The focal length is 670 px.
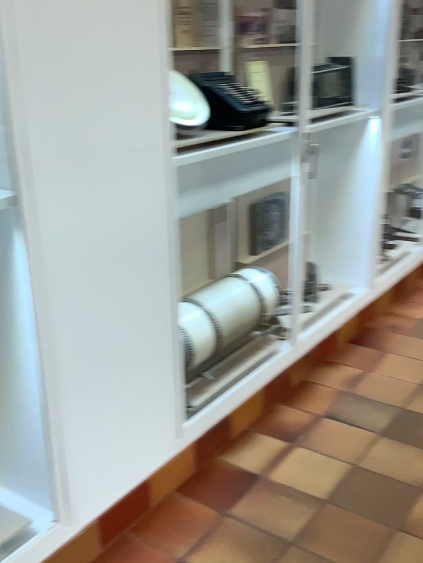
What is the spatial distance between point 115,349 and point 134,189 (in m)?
0.48

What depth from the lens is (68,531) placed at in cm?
200

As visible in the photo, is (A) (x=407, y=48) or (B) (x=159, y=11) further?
(A) (x=407, y=48)

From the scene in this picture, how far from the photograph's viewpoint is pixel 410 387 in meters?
3.01

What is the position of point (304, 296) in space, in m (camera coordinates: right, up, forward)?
(0.51, -0.08, 3.64)

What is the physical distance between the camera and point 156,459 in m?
2.27

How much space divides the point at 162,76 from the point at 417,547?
162cm

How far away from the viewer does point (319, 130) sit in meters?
3.41

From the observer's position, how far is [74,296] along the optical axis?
183cm

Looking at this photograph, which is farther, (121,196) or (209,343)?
(209,343)

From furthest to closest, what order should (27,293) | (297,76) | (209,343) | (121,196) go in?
1. (297,76)
2. (209,343)
3. (121,196)
4. (27,293)

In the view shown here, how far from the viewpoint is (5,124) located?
5.32 feet

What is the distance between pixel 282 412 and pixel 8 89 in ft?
5.78

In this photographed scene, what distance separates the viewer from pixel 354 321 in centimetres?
368

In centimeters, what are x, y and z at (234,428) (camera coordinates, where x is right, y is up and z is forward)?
(10, -60, 272)

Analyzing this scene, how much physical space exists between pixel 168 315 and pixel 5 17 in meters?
0.99

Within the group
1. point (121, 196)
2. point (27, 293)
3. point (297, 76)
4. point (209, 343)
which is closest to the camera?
point (27, 293)

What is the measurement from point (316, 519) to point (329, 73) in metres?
2.11

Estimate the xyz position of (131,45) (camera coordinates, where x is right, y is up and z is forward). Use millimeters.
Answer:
(-215, 635, 1814)

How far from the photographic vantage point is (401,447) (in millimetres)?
2568

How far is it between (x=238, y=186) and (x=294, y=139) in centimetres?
44

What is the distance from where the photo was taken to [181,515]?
2.22 m
